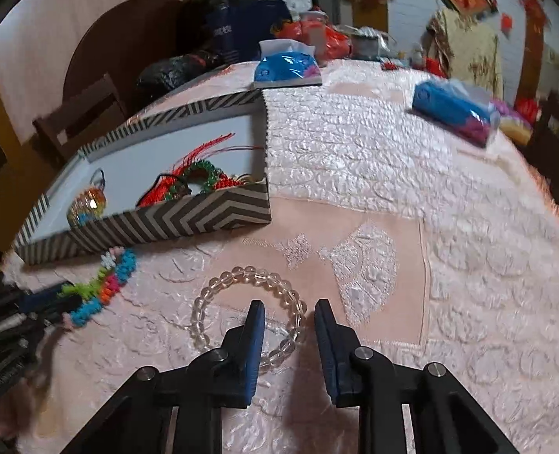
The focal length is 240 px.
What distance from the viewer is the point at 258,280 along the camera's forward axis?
14.0cm

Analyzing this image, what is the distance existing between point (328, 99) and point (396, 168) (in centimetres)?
20.8

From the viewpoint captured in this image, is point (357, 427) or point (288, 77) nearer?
point (357, 427)

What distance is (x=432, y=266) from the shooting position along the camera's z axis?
0.430 ft

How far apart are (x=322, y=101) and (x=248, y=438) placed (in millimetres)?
408

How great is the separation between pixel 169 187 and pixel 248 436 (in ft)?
0.68

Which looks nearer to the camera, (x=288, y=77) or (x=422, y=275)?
(x=422, y=275)

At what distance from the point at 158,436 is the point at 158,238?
0.15 m

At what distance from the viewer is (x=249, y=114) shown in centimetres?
31.5

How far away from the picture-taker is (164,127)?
31.3 centimetres

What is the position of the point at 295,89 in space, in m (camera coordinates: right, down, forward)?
(0.029, -0.254, 0.396)

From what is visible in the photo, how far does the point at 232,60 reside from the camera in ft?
2.37

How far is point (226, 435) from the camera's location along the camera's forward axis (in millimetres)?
81

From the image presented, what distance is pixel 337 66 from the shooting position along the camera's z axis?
539mm

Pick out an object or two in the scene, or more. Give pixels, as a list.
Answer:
- clear bead bracelet (243, 310)

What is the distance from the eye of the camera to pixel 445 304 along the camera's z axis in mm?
113

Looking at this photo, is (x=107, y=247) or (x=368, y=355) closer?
(x=368, y=355)

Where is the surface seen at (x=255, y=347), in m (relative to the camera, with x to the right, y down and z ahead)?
(-0.009, 0.045, 0.082)
